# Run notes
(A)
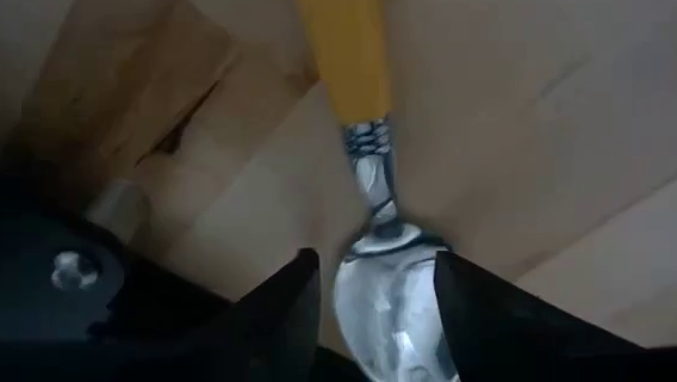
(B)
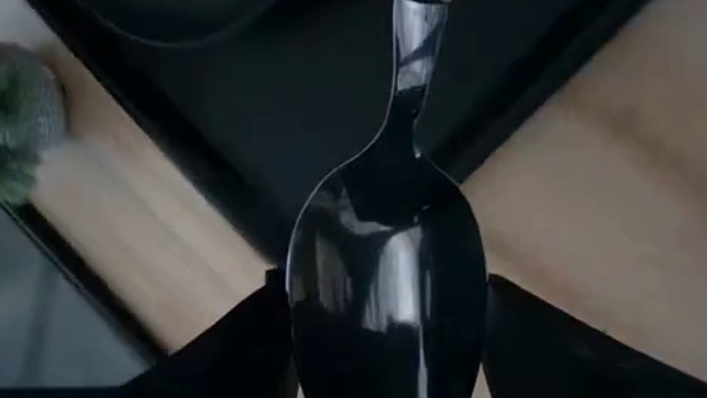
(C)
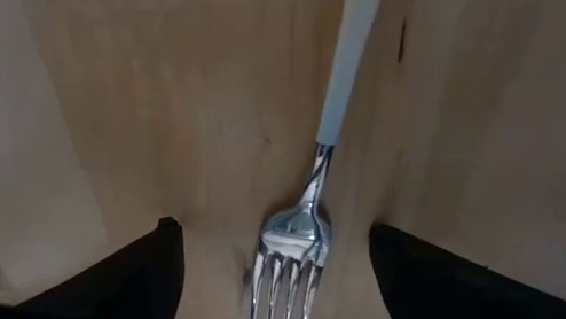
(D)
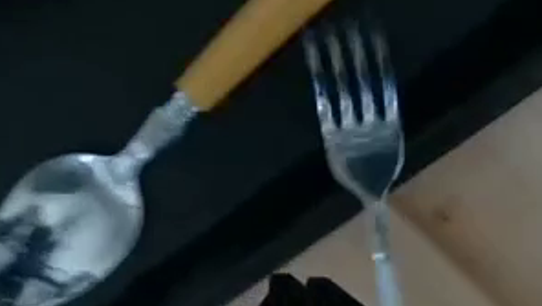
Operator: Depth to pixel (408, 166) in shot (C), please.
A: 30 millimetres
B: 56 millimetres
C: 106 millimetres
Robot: C: 106 millimetres
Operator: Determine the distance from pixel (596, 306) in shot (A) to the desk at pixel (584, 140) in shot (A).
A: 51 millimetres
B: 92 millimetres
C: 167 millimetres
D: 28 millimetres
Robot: B: 92 millimetres
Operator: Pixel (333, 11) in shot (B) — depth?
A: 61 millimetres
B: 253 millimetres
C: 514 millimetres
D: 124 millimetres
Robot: B: 253 millimetres
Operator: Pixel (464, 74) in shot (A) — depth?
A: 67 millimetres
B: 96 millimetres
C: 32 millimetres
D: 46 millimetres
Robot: B: 96 millimetres
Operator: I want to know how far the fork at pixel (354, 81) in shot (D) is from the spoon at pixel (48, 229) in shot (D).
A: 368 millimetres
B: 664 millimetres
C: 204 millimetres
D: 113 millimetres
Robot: D: 113 millimetres
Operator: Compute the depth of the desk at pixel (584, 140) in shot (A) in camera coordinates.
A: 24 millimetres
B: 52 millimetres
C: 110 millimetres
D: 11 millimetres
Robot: C: 110 millimetres
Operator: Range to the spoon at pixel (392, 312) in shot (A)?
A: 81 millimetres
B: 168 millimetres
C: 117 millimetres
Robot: C: 117 millimetres
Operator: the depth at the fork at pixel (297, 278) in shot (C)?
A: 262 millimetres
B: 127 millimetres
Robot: B: 127 millimetres
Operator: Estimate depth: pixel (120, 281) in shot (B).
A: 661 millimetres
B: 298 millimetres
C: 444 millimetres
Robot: C: 444 millimetres
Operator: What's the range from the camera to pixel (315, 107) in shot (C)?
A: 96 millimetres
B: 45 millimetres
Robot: A: 96 millimetres
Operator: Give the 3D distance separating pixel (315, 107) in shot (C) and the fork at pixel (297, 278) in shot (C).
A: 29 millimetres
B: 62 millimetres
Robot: B: 62 millimetres
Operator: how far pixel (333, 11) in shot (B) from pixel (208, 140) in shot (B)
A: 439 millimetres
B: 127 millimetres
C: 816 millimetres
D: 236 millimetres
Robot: B: 127 millimetres
